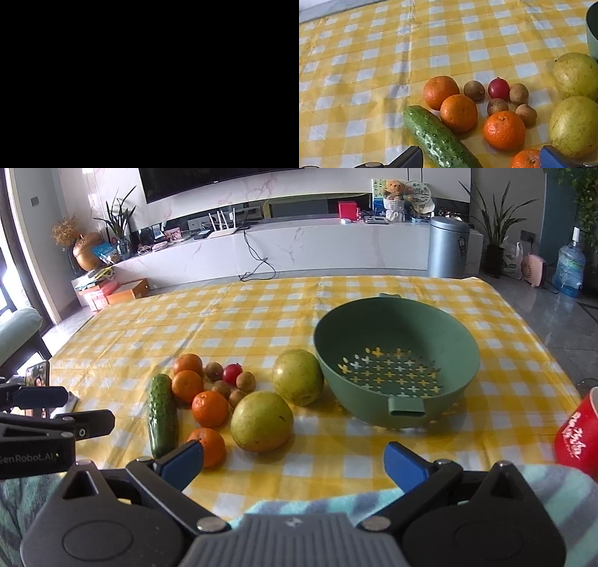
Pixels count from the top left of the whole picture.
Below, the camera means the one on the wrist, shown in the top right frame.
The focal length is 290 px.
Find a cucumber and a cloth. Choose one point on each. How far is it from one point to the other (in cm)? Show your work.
Cucumber: at (448, 150), depth ~ 28.6 cm
Cloth: at (354, 64), depth ~ 46.7 cm
Offset across the image ~ 21.0 cm
Depth offset = 46.7 - 28.6 = 18.1 cm
Straight-line distance = sqrt(offset across the image**2 + depth offset**2) = sqrt(21.0**2 + 18.1**2) = 27.7 cm
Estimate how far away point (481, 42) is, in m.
0.480
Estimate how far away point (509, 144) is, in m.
0.306
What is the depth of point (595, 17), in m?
0.389
